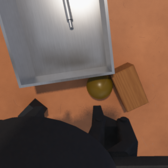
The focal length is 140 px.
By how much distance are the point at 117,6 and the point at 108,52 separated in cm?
7.5

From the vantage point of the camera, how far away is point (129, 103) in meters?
0.202

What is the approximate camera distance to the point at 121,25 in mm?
207

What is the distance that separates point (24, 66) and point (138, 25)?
0.174m

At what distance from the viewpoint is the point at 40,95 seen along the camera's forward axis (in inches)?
9.42

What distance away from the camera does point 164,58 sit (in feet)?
0.714

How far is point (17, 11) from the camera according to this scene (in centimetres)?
20.0

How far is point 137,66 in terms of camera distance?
222mm

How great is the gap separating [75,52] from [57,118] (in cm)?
11.6

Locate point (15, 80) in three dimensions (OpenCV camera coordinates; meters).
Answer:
(-0.106, -0.005, 0.234)

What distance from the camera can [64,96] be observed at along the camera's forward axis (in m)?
0.239

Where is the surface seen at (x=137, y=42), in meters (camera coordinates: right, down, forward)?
(0.084, -0.065, 0.213)

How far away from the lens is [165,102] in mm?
238
